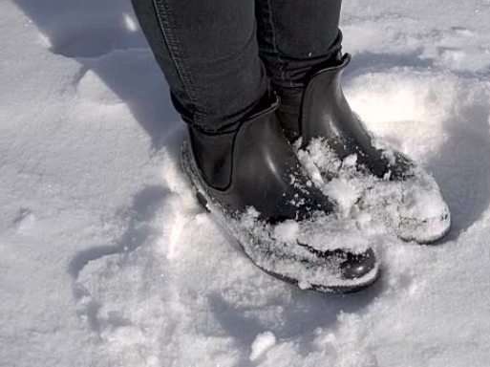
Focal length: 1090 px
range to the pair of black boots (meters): 1.25
